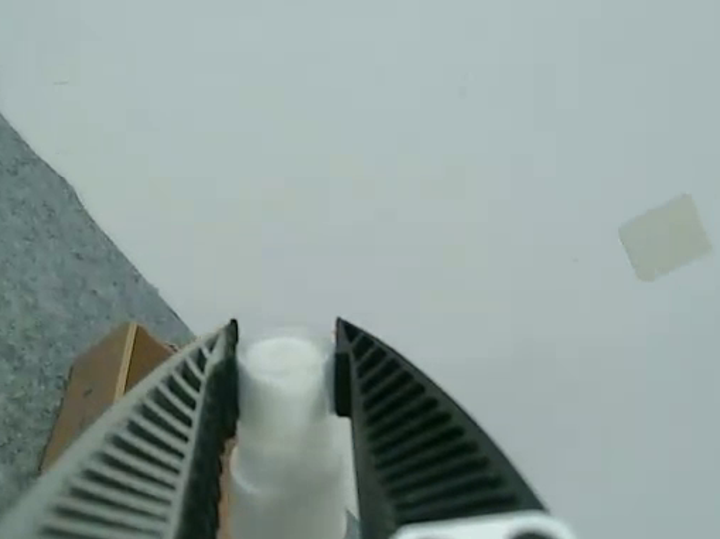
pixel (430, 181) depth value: 0.509 m
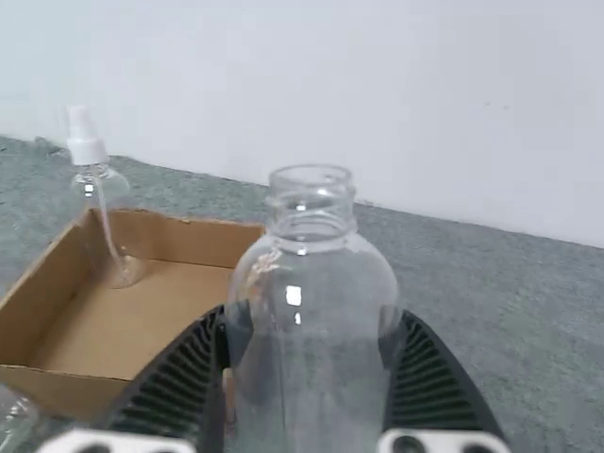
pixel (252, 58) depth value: 0.437 m
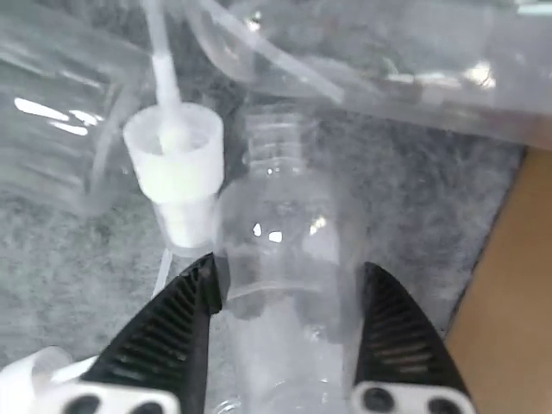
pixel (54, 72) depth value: 0.106 m
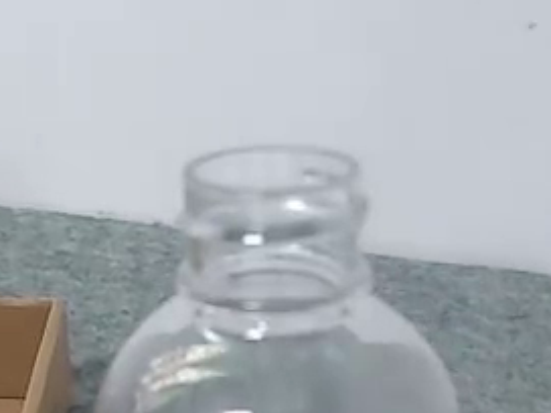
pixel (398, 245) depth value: 0.503 m
